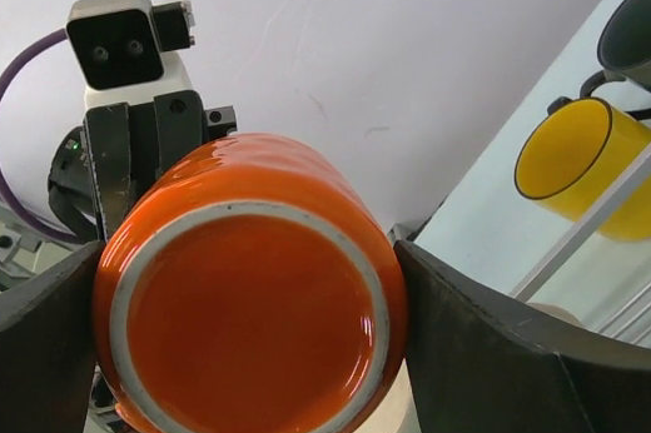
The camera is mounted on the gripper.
the yellow mug at x=586, y=142 ahead of fingertips along the approach axis ... 0.178 m
claw tip to the orange mug at x=249, y=300 distance ... 0.035 m
the yellow mug at x=586, y=142 L-R distance from jaws ... 0.248 m to the right
